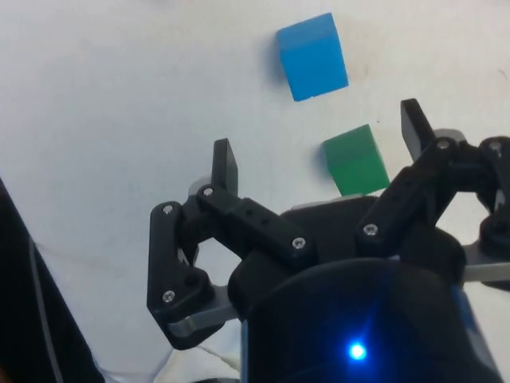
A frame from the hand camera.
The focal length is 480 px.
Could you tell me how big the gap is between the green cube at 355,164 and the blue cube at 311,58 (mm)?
79mm
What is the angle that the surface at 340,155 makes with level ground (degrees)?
83°
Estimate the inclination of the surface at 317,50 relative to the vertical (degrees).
86°
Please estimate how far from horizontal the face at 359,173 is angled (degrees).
22°
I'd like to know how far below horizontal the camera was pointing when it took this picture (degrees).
52°
